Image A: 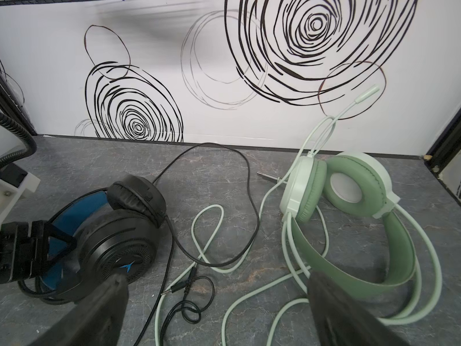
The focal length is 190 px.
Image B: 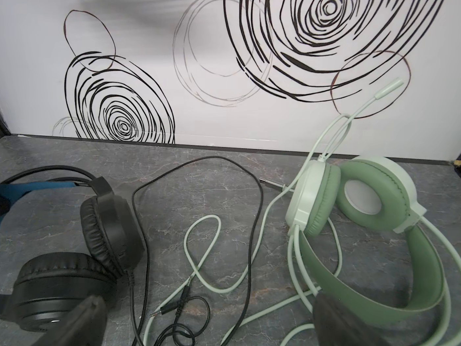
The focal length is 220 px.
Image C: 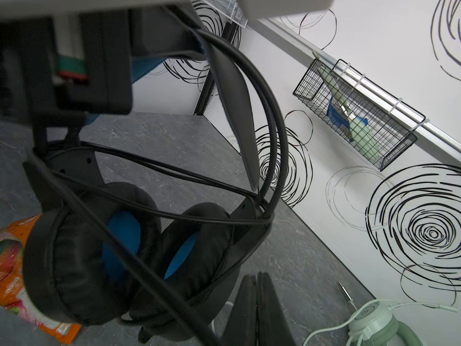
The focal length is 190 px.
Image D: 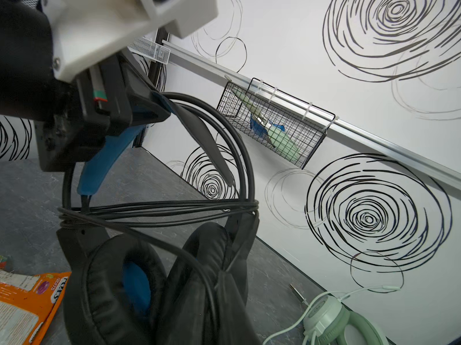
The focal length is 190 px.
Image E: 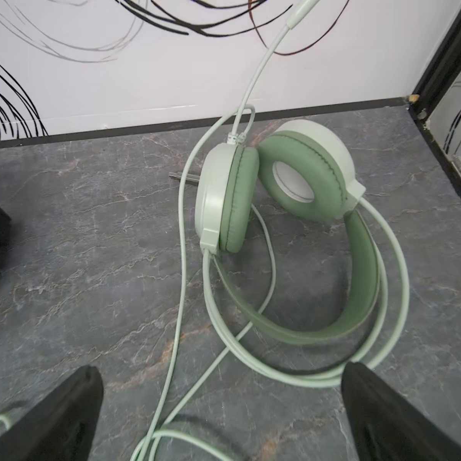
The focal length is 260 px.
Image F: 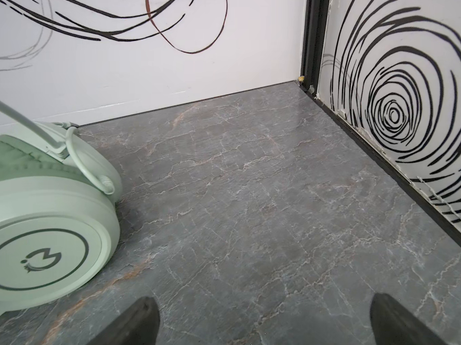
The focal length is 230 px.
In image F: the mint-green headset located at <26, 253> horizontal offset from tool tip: Left by 15.7 centimetres.
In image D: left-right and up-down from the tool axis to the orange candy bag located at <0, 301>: Left by 27.5 centimetres / down by 17.0 centimetres.
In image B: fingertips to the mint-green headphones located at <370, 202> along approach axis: 19.4 centimetres.
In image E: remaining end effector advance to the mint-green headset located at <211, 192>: 14.8 centimetres.
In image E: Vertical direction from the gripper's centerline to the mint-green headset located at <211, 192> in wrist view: Up.
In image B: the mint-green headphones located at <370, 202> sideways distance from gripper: Right by 22.8 centimetres.
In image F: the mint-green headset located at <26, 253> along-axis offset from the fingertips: 5.3 centimetres.
